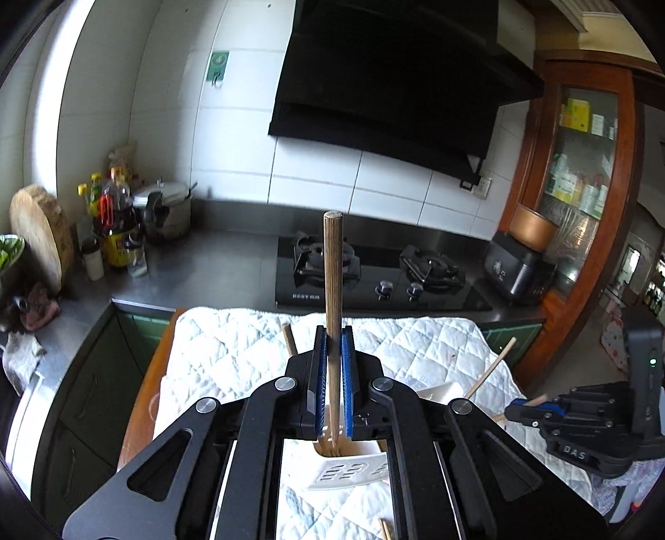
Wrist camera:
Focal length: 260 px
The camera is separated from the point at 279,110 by 73.9 cm.
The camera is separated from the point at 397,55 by 64.6 cm.
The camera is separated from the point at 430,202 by 107.0 cm.
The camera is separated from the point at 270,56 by 67.2 cm.
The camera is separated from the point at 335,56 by 63.8 cm.
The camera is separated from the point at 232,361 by 40.4 cm.
